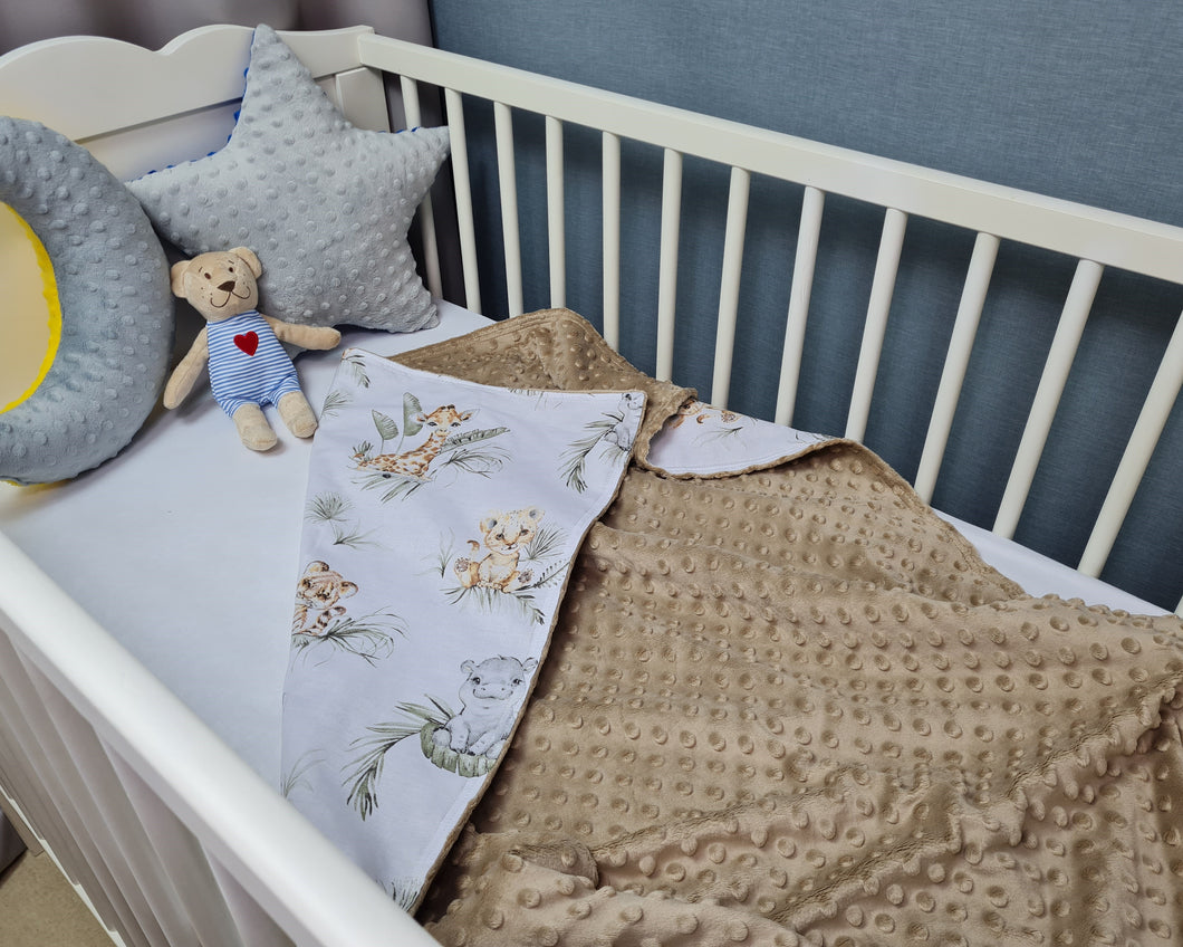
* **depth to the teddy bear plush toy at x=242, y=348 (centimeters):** 147
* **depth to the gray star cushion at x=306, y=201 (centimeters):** 149
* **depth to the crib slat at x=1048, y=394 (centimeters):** 125
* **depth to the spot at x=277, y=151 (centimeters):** 148
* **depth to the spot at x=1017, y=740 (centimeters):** 110
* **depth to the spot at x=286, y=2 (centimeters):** 160
